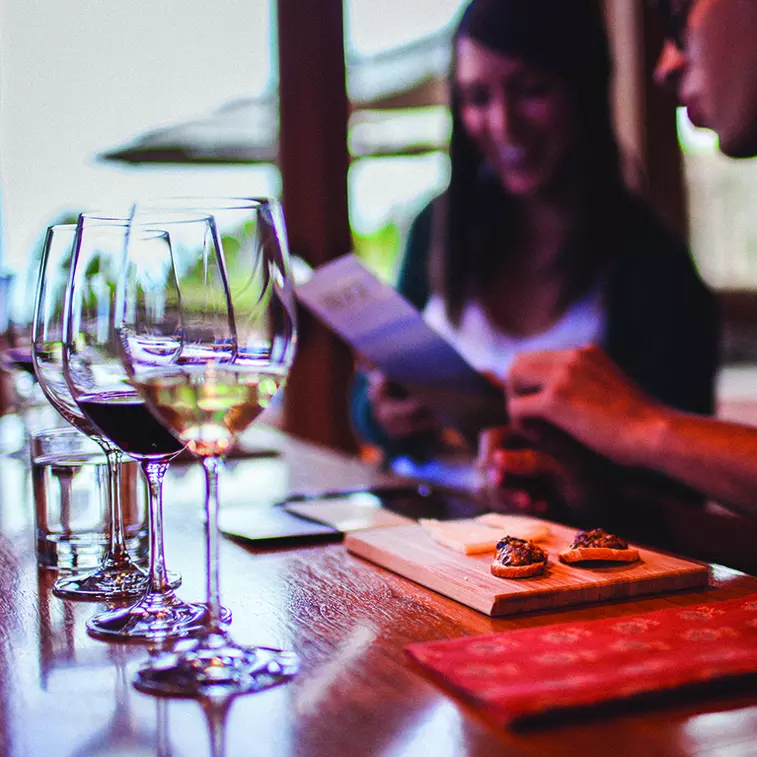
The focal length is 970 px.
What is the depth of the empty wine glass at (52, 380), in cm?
73.0
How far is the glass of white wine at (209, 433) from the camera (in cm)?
56.5
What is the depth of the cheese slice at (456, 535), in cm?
76.5
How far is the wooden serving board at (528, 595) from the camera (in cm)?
67.2
